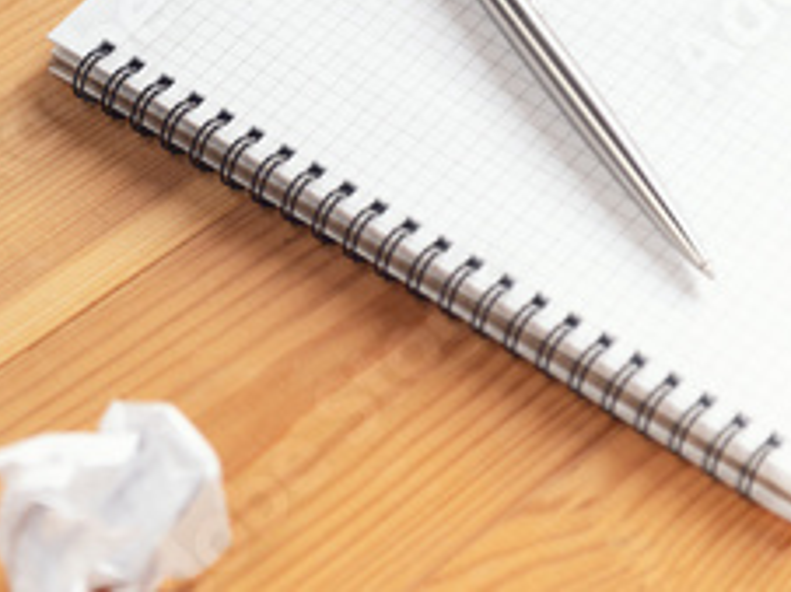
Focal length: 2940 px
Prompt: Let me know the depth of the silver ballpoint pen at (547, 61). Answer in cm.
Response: roughly 74.7 cm

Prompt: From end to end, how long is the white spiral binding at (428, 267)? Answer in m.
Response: roughly 0.194 m

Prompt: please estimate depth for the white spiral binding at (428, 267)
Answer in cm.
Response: roughly 71.6 cm

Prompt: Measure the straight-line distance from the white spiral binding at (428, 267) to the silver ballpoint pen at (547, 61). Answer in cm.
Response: roughly 6.7 cm

